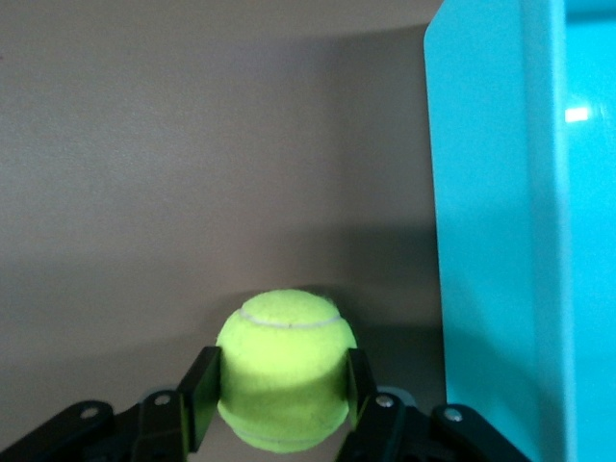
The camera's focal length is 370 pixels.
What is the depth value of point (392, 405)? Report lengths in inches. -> 4 inches
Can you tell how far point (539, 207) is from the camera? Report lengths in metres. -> 0.09 metres
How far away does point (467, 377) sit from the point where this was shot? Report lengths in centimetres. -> 16 centimetres
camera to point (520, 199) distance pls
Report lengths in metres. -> 0.10 metres
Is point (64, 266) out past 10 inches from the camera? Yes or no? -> no
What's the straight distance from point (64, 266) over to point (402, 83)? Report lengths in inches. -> 7 inches
